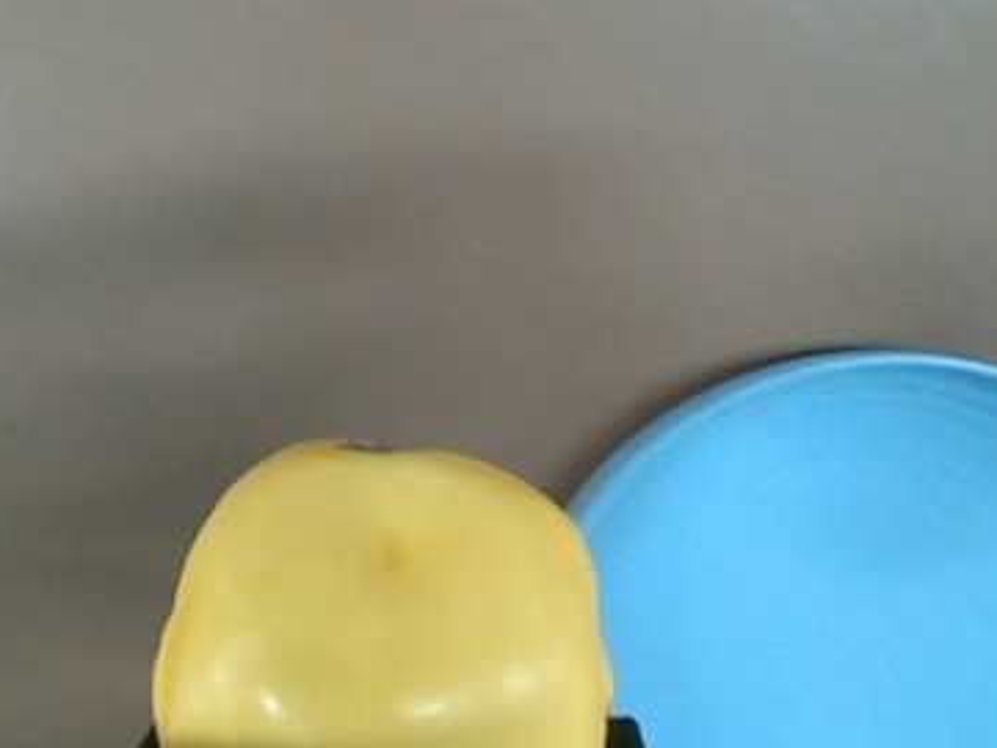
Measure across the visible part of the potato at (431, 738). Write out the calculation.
True size: about 5.6 cm
Endpoints: (158, 738), (603, 738)
Size in pixels = 603 - 158 = 445 px
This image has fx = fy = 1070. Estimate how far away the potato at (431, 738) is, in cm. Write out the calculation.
Depth = focal length * true size / size in pixels = 1070 * 5.6 / 445 = 13.5 cm
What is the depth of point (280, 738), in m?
0.127
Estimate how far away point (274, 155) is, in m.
0.309
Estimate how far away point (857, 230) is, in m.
0.298
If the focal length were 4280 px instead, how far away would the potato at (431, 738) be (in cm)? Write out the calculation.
Depth = focal length * true size / size in pixels = 4280 * 5.6 / 445 = 53.9 cm
